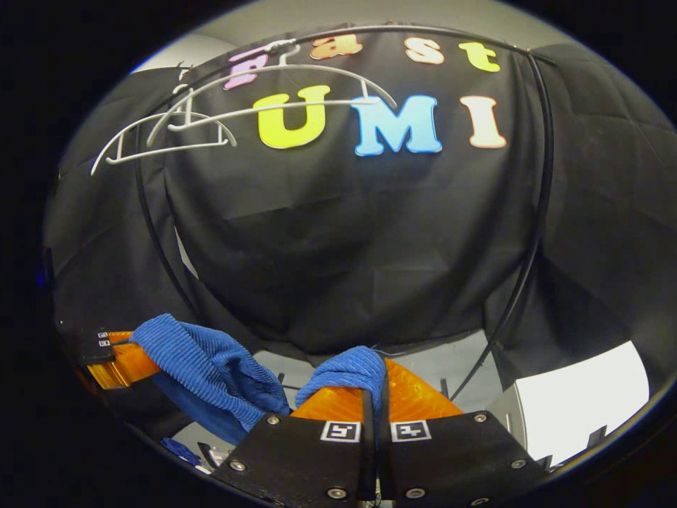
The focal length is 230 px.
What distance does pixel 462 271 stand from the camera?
38.42 inches

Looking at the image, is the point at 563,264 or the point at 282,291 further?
the point at 282,291

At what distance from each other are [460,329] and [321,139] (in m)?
1.368

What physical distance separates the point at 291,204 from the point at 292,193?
5.3cm

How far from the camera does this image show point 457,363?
95.2 cm

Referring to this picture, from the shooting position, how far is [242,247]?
95.8 centimetres

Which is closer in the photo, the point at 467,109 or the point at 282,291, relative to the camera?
the point at 467,109

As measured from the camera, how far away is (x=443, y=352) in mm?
1053

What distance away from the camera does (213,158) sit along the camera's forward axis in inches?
32.30

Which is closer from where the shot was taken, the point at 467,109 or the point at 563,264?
the point at 563,264

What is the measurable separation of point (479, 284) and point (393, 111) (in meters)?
1.048

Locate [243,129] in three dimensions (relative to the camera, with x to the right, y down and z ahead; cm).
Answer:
(-45.6, -62.5, 80.4)

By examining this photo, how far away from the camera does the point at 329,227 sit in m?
0.940

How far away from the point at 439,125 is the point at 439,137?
0.063 meters

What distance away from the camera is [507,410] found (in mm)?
299

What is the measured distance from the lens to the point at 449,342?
110.8 centimetres

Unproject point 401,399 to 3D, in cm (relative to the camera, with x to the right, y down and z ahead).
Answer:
(2.7, 8.1, 8.6)
